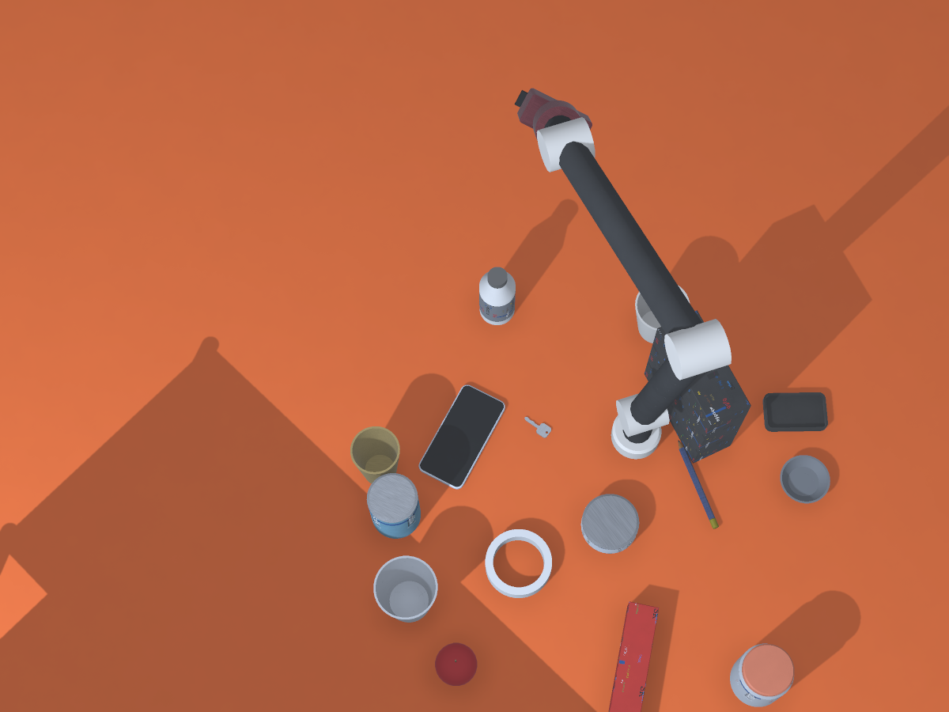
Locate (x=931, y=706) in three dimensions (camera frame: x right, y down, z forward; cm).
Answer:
(66.0, 50.5, 223.1)

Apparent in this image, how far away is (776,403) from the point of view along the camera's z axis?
2.38 metres

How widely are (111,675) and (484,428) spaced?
2.165ft

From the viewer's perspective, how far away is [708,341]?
1.79 m

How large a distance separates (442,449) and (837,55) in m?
0.95

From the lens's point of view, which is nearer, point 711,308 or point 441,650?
point 441,650

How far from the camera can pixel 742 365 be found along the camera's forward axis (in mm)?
2408

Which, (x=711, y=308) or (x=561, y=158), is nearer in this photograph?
(x=561, y=158)

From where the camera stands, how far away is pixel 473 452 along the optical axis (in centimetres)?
235.7

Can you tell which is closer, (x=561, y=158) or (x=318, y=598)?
(x=561, y=158)

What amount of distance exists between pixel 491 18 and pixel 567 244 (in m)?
0.43

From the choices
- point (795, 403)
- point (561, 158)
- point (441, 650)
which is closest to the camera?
point (561, 158)

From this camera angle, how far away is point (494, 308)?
2369 millimetres

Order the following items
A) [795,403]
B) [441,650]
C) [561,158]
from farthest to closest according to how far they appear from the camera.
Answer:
[795,403]
[441,650]
[561,158]

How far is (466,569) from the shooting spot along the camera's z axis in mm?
2304

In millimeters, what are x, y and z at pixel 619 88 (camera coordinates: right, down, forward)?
(242, -446, 2574)

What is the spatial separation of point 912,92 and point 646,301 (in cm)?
95.1

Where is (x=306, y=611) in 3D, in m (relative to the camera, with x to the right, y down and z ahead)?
(-0.249, 0.377, 2.286)

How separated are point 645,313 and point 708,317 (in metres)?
0.10

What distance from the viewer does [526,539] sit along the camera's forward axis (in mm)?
2303

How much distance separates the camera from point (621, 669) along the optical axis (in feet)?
7.27

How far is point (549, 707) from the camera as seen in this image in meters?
2.23

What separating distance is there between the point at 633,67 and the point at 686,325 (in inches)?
35.36
